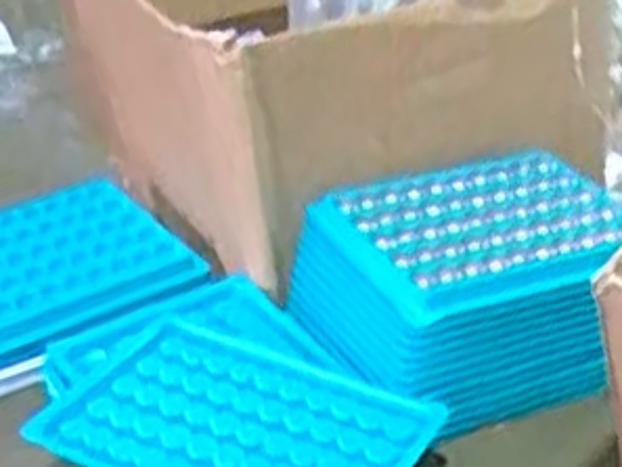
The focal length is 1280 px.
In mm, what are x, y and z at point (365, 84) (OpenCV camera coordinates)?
(23, -61, 529)

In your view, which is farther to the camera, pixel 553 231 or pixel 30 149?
pixel 30 149

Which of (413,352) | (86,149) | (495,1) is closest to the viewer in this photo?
(413,352)

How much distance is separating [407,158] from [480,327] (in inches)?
3.58

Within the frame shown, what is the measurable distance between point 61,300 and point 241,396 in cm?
10.4

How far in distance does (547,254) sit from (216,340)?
5.50 inches

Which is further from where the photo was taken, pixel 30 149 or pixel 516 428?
pixel 30 149

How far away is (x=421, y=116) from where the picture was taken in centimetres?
55.0

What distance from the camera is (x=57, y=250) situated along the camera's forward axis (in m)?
0.591

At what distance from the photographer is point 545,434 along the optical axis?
539 mm

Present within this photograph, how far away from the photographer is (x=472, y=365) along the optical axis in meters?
0.506

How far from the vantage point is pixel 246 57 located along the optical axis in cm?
49.9

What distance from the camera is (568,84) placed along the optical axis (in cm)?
57.3

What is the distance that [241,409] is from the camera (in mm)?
491

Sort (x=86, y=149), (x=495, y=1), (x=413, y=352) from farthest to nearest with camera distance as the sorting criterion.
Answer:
(x=86, y=149)
(x=495, y=1)
(x=413, y=352)

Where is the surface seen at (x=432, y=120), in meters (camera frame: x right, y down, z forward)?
(0.053, -0.049, 0.554)

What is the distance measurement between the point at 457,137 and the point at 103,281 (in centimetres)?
16.9

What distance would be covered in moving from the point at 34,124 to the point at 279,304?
25.6 centimetres

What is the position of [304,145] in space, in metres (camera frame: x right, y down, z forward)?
(-0.002, -0.036, 0.524)

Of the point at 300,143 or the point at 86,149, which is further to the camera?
the point at 86,149

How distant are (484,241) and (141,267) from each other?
16.1 centimetres

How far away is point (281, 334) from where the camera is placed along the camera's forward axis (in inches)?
21.35

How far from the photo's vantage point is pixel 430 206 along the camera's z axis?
21.46 inches
